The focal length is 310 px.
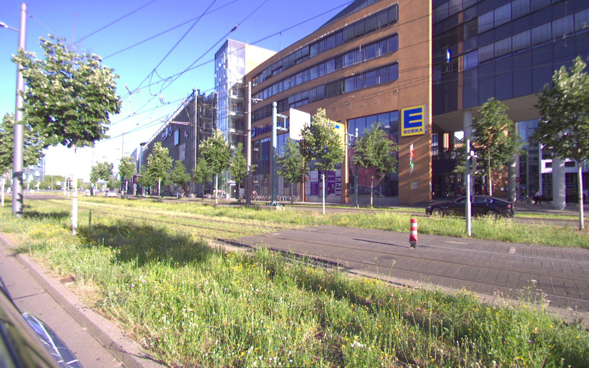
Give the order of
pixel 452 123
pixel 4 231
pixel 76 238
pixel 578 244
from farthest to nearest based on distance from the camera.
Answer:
1. pixel 452 123
2. pixel 4 231
3. pixel 578 244
4. pixel 76 238

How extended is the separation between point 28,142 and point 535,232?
2445 centimetres

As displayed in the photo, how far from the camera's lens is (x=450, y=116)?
114ft

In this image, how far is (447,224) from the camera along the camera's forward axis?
1343 centimetres

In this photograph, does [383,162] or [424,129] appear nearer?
[383,162]

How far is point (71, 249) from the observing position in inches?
259

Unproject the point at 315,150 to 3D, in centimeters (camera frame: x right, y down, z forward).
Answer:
(147, -185, 1763)

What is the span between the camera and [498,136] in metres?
21.1

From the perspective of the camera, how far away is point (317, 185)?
42.4 metres

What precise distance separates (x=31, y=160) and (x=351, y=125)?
32.2 m

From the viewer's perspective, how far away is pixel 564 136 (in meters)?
12.3

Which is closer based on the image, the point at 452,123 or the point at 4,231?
the point at 4,231

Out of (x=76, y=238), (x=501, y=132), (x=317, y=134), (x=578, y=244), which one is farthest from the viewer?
(x=501, y=132)

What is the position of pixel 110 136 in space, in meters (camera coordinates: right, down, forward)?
(-5.71, -1.45, 9.77)

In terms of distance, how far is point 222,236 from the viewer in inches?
443

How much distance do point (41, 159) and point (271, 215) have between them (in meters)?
13.5

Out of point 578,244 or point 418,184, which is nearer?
point 578,244

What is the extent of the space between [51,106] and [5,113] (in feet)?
37.0

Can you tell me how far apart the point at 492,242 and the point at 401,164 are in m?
24.6

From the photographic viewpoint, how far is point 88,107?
323 inches

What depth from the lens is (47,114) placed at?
8.63 meters

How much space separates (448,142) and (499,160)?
22449 mm

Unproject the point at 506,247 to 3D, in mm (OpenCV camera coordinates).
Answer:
(6230, 1812, 8792)
